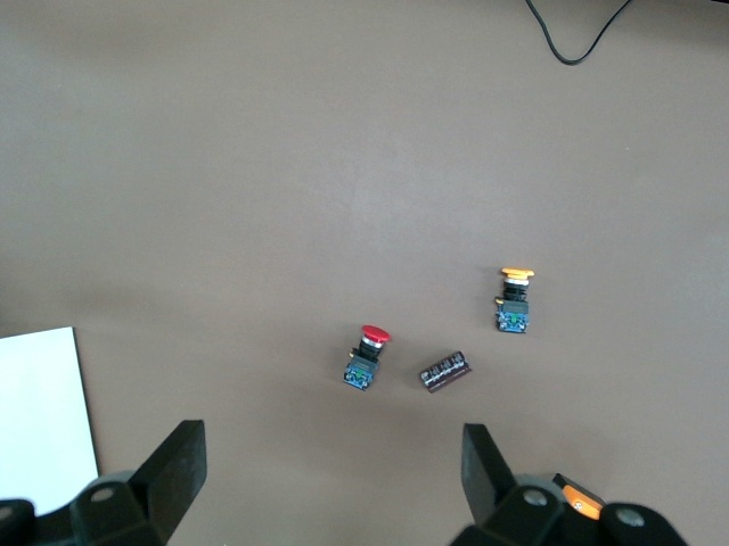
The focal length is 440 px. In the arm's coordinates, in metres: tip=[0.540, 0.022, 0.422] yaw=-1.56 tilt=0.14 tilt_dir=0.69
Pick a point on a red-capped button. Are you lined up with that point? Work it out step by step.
Red-capped button: pixel (376, 334)
Spot straight below the gripper: (384, 316)
Error right in the picture ≈ -0.009 m
Error up in the picture ≈ -0.022 m
Picture right, in the arm's axes = (cos(yaw), sin(yaw)) = (cos(-1.56), sin(-1.56)) = (0.011, -1.000)
Picture up, in the arm's axes = (-sin(yaw), cos(yaw)) = (1.000, 0.011)
Move = error right × picture right + error up × picture up = -0.009 × (0.011, -1.000) + (-0.022) × (1.000, 0.011) = (-0.022, 0.009) m
Goal = tip + move = (0.540, 0.022) + (-0.022, 0.009) = (0.518, 0.031) m
Length of the move = √((-0.022)² + 0.009²) = 0.024 m
Lined up (within 0.02 m)? 0.024 ≥ 0.02, so no
